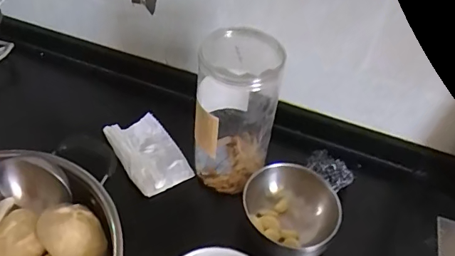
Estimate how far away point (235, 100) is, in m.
0.493
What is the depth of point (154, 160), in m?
0.594
